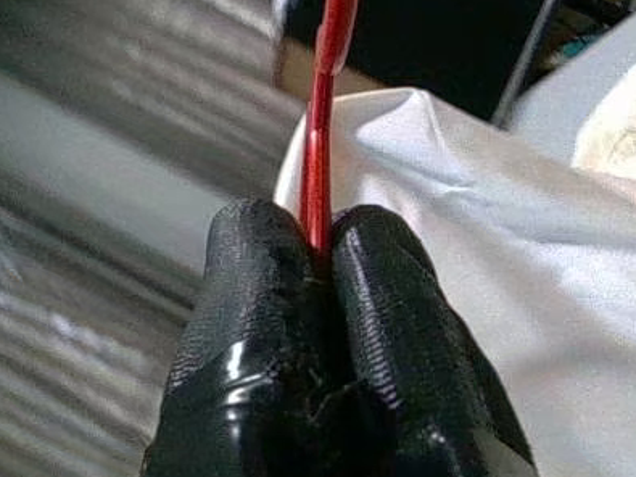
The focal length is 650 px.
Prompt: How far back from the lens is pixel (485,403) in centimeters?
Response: ~6.3 centimeters.

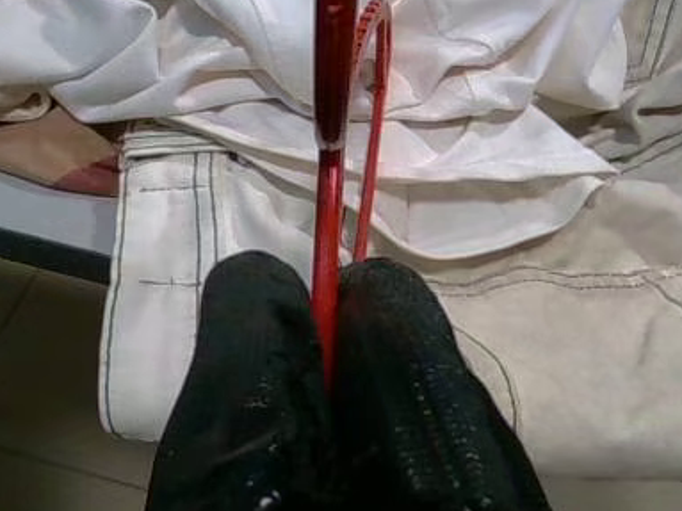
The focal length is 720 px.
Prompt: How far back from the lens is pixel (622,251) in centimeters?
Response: ~26.1 centimeters.

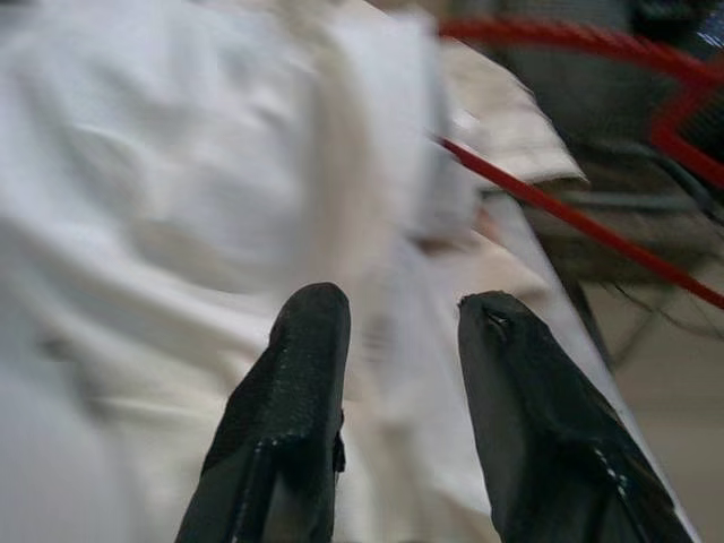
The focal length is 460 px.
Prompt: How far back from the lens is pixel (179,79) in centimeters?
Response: ~19.1 centimeters.

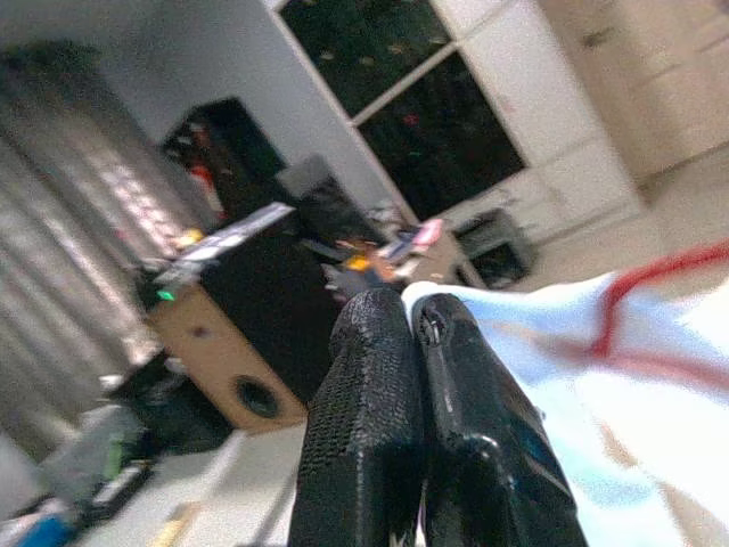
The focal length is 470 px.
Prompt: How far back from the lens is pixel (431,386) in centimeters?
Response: ~6.6 centimeters.

